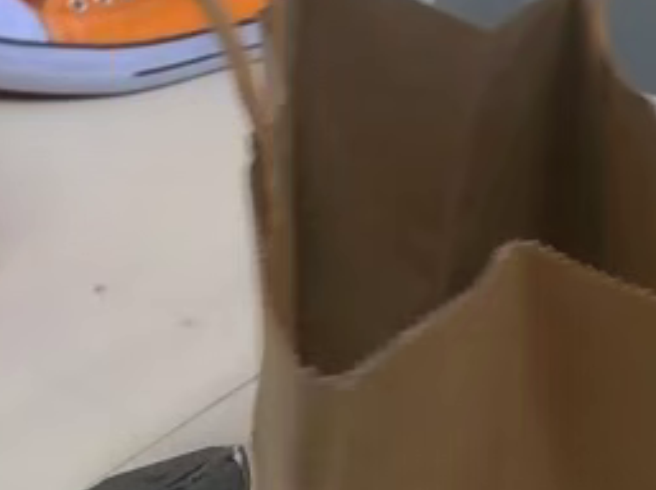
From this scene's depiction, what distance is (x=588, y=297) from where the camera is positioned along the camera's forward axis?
0.447 feet

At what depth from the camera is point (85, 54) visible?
2.032 feet

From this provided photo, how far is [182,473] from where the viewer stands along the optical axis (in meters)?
0.093

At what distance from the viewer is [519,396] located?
0.476ft

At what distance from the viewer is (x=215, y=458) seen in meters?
0.097

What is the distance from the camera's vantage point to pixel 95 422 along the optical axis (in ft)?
1.175

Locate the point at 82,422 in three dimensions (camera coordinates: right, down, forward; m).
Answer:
(-0.082, 0.061, 0.358)

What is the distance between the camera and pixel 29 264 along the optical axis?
45.2 centimetres

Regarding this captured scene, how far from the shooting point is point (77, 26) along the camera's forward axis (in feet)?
2.045

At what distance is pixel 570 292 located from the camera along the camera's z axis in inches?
5.43
